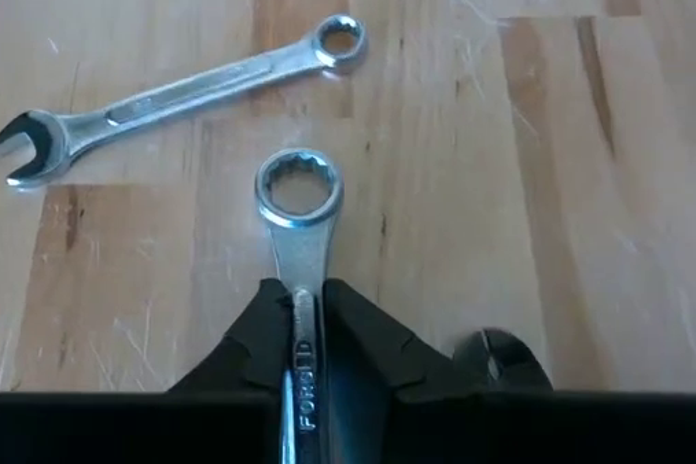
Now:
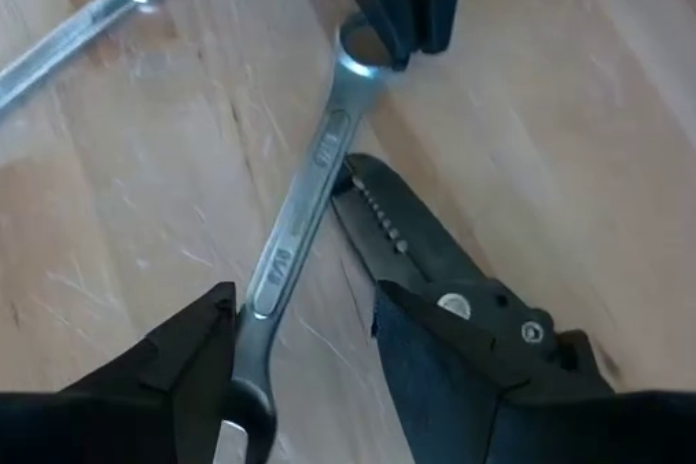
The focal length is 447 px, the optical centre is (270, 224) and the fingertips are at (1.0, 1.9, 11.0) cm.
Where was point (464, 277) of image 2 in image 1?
out of view
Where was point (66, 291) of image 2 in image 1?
[125, 347]
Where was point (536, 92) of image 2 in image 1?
out of view
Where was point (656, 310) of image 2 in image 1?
out of view
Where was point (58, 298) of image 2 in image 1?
[113, 350]
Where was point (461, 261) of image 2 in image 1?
out of view
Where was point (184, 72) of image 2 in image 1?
[345, 158]
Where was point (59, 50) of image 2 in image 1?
[223, 87]
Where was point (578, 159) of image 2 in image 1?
out of view
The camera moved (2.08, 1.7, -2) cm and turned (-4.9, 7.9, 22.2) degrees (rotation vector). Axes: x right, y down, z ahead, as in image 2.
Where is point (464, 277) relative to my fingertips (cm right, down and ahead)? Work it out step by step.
Same point in image 1: out of view, so can't triangulate
Estimated depth ≈ 11.8 cm
Right of the camera = (x - centre x) × depth / focal length = (464 - 270) × 11.8 / 447 = 5.1 cm
Down from the camera = (y - centre y) × depth / focal length = (277 - 224) × 11.8 / 447 = 1.4 cm
From the fingertips = (right, down, depth) - fingertips = (5.1, 1.4, 11.8) - (1.0, 1.9, 11.0) = (4.1, -0.5, 0.8) cm
Between the fingers? maybe
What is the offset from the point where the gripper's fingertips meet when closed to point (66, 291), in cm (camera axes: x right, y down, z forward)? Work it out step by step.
Same point in image 1: (125, 347)
Lens distortion: small
Without the rotation = (125, 347) rotated by (4.9, -7.9, -22.2) degrees = (112, 371)
Shift in y = 371 - 291 = 80 px
Pixels from centre = 371 - 224 = 147 px
Depth = (focal length × move down - pixels from centre × move ahead) / shift = (447 × 1.7 - 147 × (-2)) / 80 = (759.9 - (-294)) / 80 = 1053.9 / 80 = 13.2 cm
Right of the camera = (x - centre x) × depth / focal length = (66 - 270) × 13.2 / 447 = -6.0 cm
Down from the camera = (y - centre y) × depth / focal length = (291 - 224) × 13.2 / 447 = 2.0 cm
From the fingertips = (right, down, depth) - fingertips = (-6.0, 2.0, 13.2) - (1.0, 1.9, 11.0) = (-7.0, 0.1, 2.2) cm
Between the fingers? no
